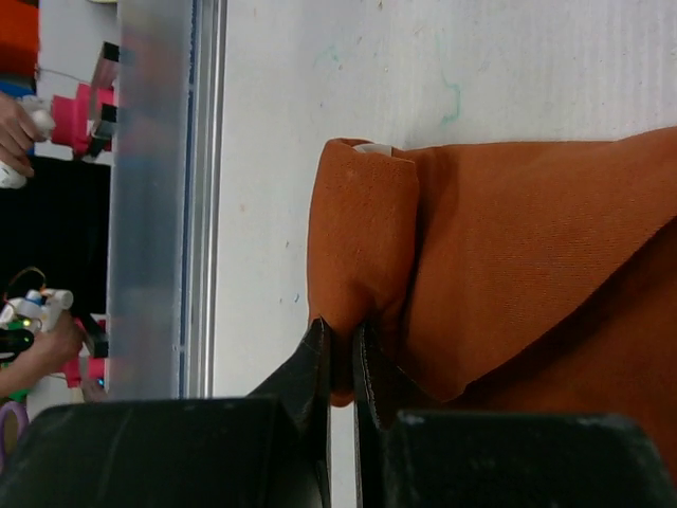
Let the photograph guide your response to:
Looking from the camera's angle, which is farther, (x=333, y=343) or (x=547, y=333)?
(x=333, y=343)

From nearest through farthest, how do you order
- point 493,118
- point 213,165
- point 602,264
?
1. point 602,264
2. point 493,118
3. point 213,165

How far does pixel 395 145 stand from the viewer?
163 mm

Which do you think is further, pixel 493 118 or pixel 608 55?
pixel 493 118

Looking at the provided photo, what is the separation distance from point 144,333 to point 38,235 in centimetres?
58.7

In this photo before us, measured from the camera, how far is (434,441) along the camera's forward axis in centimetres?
3.2

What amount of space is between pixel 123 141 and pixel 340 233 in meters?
0.707

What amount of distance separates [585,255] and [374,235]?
0.059 metres

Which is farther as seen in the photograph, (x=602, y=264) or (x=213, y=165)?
(x=213, y=165)

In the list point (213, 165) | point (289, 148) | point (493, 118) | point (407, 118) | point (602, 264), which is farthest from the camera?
point (213, 165)

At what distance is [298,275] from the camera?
22.1 cm

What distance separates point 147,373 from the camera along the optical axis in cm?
49.9

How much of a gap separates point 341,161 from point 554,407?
0.092 metres

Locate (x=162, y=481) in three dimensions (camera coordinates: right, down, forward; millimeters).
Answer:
(-14, 16, 30)

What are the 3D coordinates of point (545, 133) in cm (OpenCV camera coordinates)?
(5.5, -3.5, 11.4)

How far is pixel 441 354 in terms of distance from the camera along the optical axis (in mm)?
124

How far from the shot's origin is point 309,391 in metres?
0.088

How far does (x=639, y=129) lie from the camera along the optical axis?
9.5cm

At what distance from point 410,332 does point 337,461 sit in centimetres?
8.9

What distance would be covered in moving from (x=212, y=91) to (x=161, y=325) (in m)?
0.251

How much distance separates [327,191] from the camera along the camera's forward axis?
0.137 metres

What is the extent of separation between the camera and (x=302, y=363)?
106 millimetres

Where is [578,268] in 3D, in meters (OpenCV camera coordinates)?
(0.051, 0.002, 0.091)
